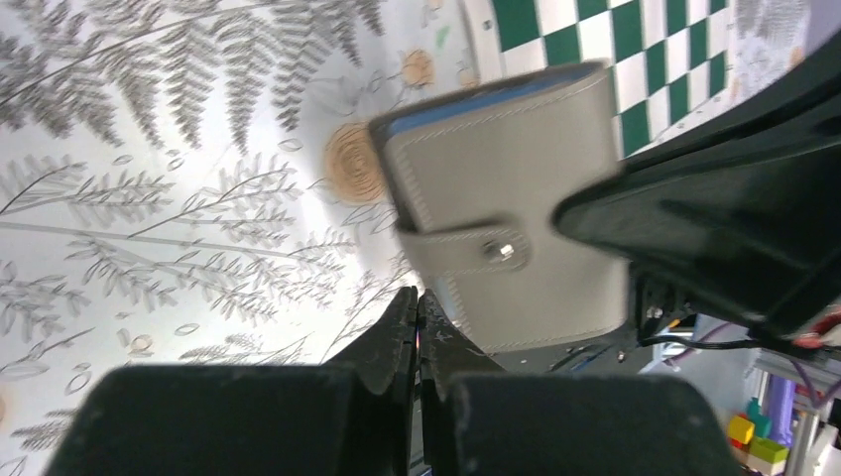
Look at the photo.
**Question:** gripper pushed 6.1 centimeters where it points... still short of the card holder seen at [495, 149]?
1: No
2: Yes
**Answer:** 1: No

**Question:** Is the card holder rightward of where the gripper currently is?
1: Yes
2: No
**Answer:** 1: Yes

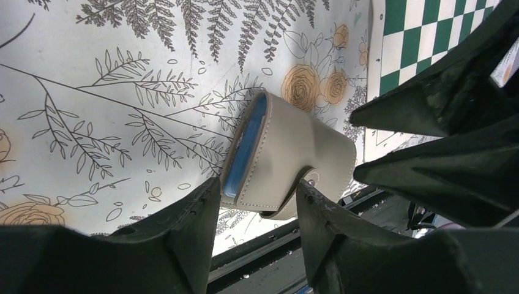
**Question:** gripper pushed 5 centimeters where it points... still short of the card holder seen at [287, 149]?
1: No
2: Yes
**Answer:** 1: No

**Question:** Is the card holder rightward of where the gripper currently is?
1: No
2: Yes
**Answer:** 2: Yes

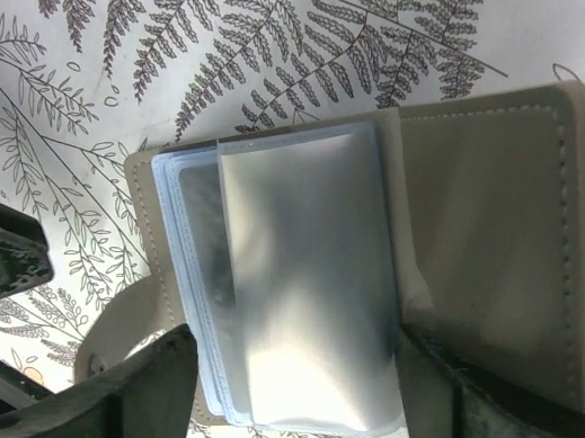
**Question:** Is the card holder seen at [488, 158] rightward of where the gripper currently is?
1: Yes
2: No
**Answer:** 1: Yes

